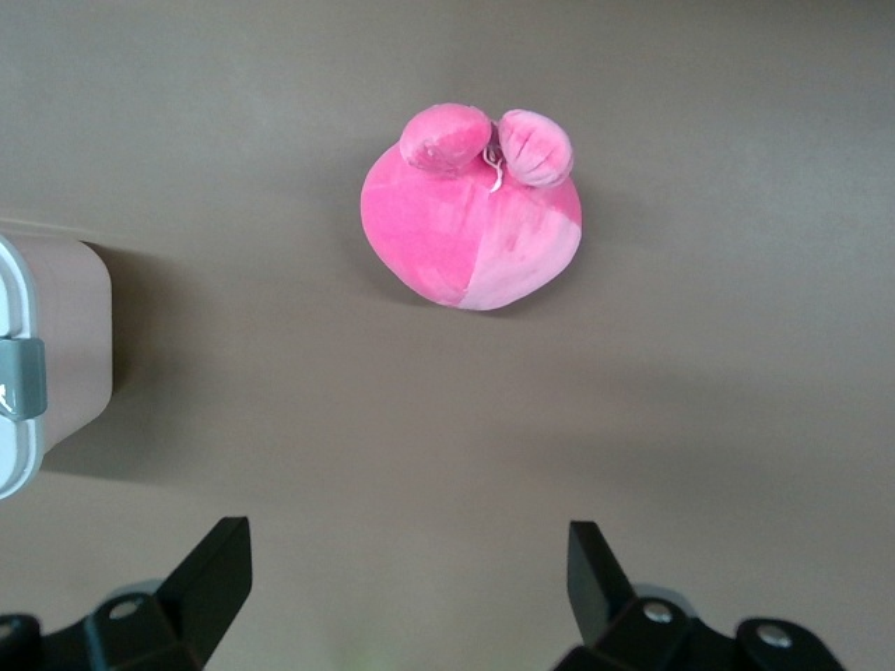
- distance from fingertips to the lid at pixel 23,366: 40.8 centimeters
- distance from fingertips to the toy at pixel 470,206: 28.4 centimeters
